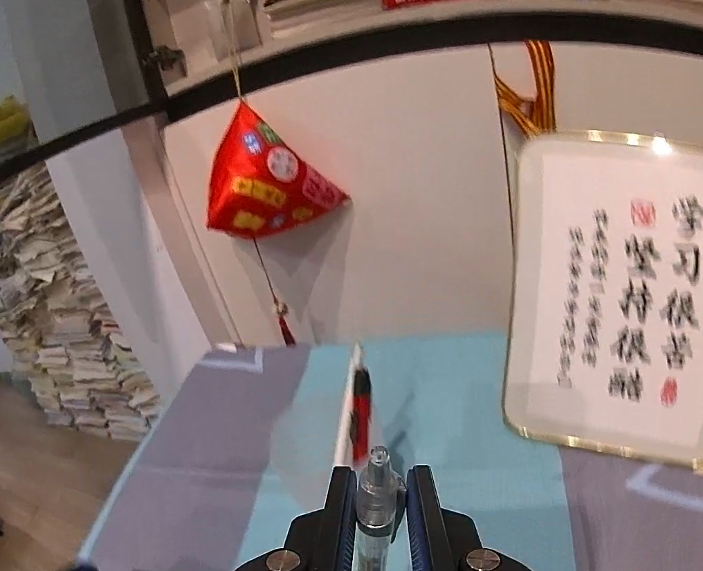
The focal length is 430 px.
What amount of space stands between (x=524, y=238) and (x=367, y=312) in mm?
439

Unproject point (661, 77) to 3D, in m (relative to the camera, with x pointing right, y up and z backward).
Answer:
(0.398, 0.307, -0.412)

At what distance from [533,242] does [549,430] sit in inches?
5.92

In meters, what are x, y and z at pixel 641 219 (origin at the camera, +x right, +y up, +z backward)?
(0.205, 0.058, -0.254)

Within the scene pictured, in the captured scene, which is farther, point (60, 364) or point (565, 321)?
point (60, 364)

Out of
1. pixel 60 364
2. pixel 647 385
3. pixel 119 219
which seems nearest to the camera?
pixel 647 385

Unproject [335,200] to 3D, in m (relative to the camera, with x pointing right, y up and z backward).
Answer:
(-0.023, 0.124, -0.612)

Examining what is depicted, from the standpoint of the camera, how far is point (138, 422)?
3.789 feet

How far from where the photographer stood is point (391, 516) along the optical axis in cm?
10.1

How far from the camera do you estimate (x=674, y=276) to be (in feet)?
0.796

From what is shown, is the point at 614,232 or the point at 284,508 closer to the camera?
the point at 614,232

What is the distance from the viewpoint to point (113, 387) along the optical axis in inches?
43.38

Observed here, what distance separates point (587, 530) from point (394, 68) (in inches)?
21.86

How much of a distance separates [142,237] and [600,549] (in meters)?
0.757

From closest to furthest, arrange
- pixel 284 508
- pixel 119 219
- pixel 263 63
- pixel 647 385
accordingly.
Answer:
pixel 647 385 → pixel 284 508 → pixel 263 63 → pixel 119 219

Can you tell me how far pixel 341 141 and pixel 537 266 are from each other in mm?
377

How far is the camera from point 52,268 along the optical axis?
36.50 inches

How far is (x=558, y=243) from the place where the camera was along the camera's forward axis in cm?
29.2

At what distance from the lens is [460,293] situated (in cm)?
66.3

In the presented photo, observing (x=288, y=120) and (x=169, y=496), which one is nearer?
(x=169, y=496)

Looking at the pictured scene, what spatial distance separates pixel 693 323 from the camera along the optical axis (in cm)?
23.5

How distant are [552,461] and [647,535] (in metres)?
0.100

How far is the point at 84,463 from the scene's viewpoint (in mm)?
1173
